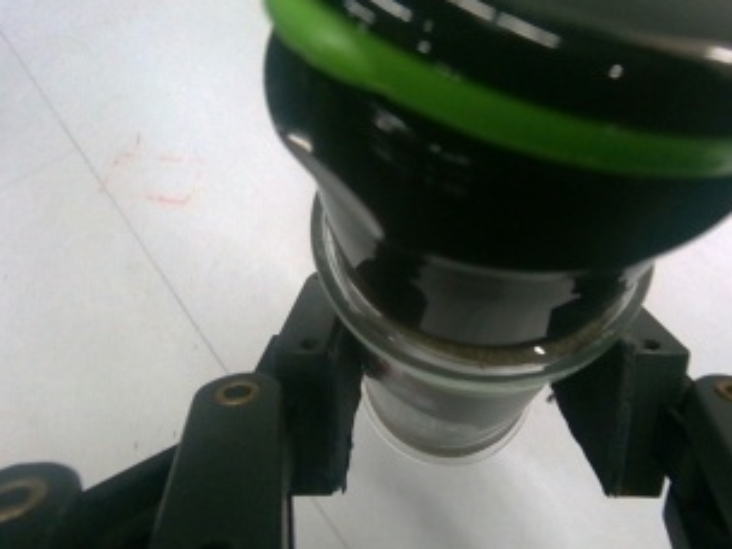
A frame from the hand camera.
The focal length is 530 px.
Which is the far one, pixel (102,256) or pixel (675,287)? Pixel (102,256) is farther.
Distance from camera: which is greater, pixel (232,124) or pixel (196,256)? Pixel (232,124) is deeper.
Compute the depth of pixel (68,157) in camera coordinates. No need to be exact. I'd estimate 252 millimeters.
how far apart pixel (232,124) and pixel (588,473)
No need to be exact. Somewhere around 209 millimeters.
